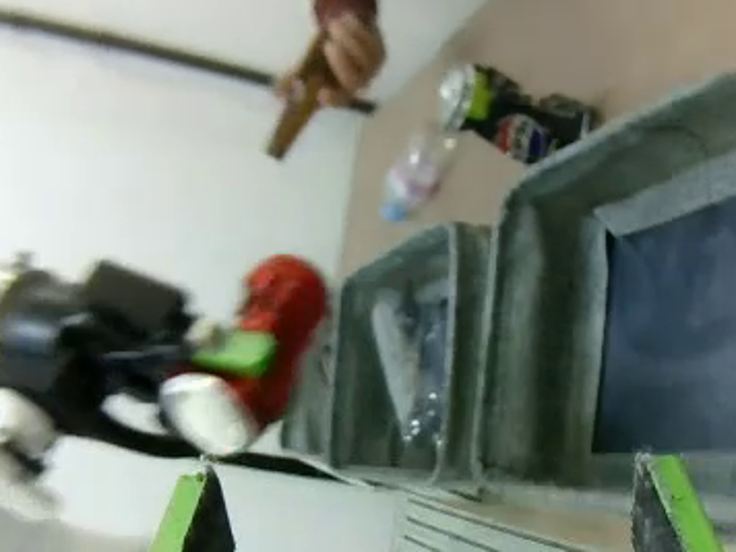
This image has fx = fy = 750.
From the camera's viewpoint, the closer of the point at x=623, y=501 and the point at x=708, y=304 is the point at x=623, y=501.
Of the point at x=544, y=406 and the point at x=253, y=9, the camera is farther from the point at x=253, y=9.
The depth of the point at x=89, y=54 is 71.0 inches.
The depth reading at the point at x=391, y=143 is 44.9 inches.
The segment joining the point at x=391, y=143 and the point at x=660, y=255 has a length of 28.2 inches.
